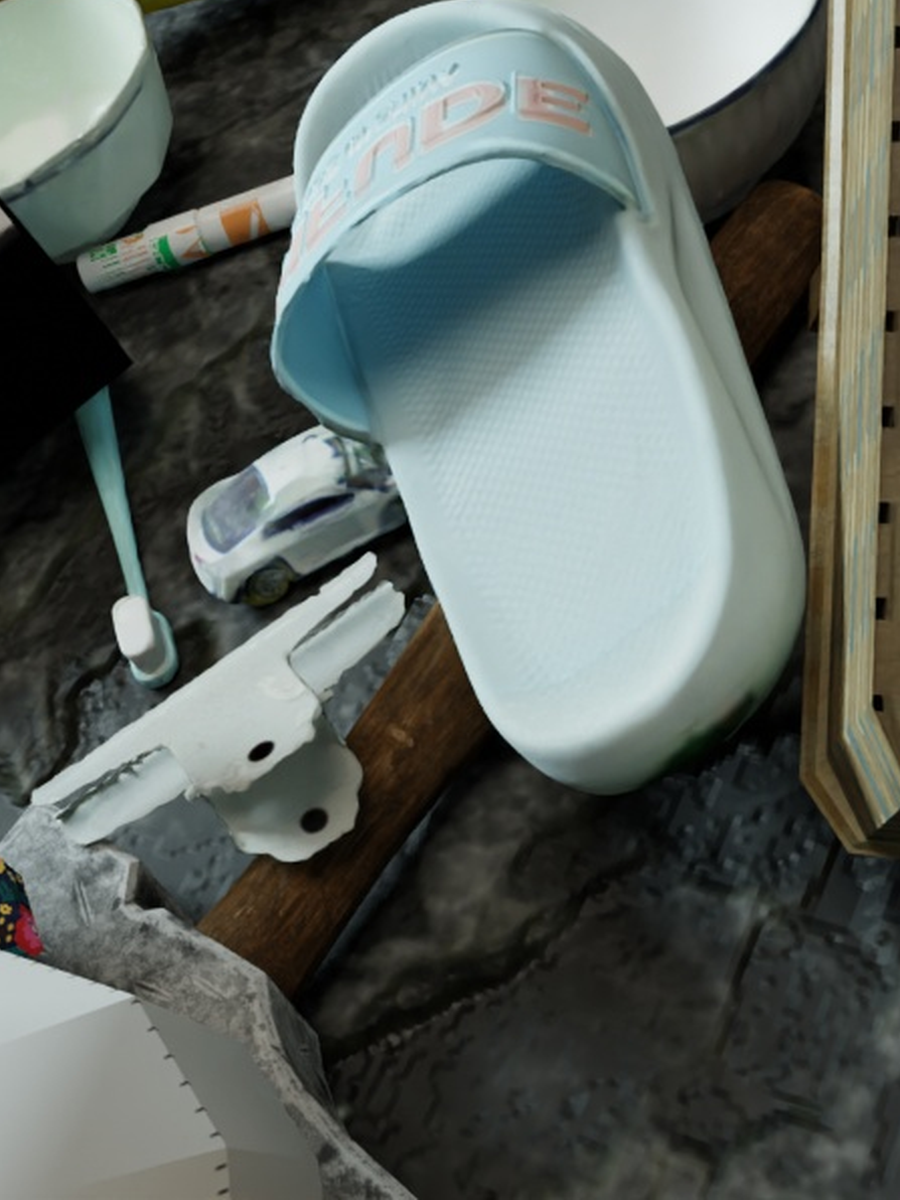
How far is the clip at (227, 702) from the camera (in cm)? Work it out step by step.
Edge pixels: (67, 838), (406, 598)
Physical size ≈ 9.6 cm
Size in pixels = √((406 - 67)² + (838 - 598)²) = 415 px
Focal length ≈ 1850 px
Depth = focal length × physical size / size in pixels = 1850 × 9.6 / 415 = 42.8 cm
